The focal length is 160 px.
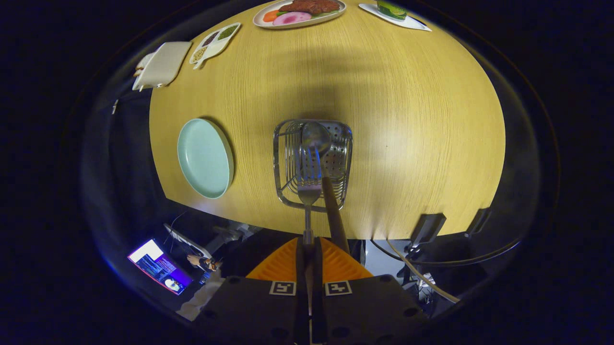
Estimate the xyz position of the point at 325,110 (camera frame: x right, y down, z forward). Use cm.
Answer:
(2.1, -11.5, 21.0)

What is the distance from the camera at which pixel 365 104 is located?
190mm

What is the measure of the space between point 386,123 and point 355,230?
22.0 cm

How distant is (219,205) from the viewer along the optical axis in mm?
364

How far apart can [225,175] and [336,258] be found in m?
0.295

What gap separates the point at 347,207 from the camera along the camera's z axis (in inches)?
10.25

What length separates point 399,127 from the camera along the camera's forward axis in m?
0.189

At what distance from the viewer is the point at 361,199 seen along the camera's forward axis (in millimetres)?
248

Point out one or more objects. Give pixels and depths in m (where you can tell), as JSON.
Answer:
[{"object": "round pale-green plate", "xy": [205, 158], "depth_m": 0.302}, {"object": "silver fork", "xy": [309, 185]}, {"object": "light wooden counter", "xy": [407, 120], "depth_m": 0.181}, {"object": "shiny metal bowl", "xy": [317, 136]}]

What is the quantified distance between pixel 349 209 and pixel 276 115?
0.217 meters

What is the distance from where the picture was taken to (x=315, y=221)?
0.294 meters

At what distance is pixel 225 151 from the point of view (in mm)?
255

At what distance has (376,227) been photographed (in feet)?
0.853

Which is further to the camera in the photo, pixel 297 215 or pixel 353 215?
pixel 297 215

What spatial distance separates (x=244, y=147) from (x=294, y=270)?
0.254 m

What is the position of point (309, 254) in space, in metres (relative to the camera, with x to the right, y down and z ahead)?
(-0.001, 0.069, 0.112)

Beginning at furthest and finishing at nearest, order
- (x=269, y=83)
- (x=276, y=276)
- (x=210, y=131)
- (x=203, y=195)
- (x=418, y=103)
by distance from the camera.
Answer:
(x=203, y=195) > (x=210, y=131) > (x=269, y=83) > (x=418, y=103) > (x=276, y=276)

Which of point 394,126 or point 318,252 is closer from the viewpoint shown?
point 318,252
